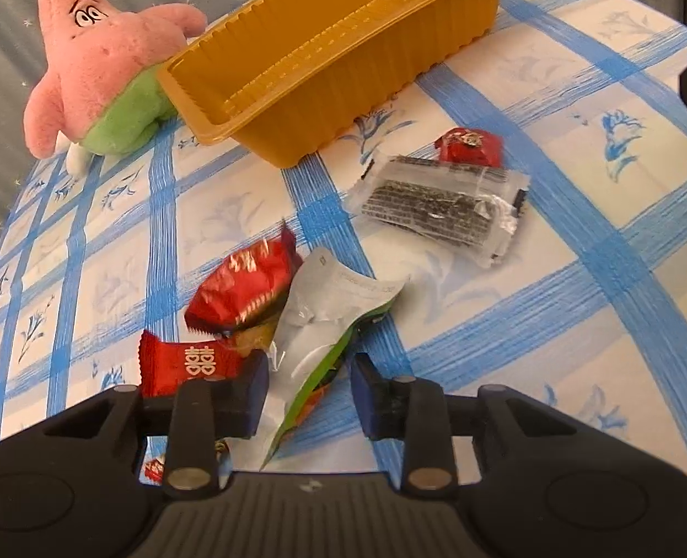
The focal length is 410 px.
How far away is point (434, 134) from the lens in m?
0.241

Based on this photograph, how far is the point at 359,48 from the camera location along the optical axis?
0.217 meters

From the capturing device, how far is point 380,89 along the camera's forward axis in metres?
0.257

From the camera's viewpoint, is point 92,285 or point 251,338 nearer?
point 251,338

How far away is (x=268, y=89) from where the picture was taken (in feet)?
1.125

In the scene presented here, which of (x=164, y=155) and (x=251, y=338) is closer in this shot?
(x=251, y=338)

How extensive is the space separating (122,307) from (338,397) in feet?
0.610

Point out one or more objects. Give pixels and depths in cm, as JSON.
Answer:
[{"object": "small red candy", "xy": [470, 146], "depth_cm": 20.2}]

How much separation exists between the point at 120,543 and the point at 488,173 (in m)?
0.192

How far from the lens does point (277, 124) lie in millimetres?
228

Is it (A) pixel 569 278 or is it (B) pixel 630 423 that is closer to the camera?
(B) pixel 630 423

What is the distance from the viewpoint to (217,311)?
17.7 centimetres

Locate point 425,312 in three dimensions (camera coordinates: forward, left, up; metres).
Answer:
(0.185, -0.037, -0.015)

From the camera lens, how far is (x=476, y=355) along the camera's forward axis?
16.5cm

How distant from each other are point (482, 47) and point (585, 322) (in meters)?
0.228

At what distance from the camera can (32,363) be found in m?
0.284

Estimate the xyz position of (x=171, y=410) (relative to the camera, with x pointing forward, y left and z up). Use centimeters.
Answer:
(8.9, 4.0, -3.2)

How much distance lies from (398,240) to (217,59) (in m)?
0.271
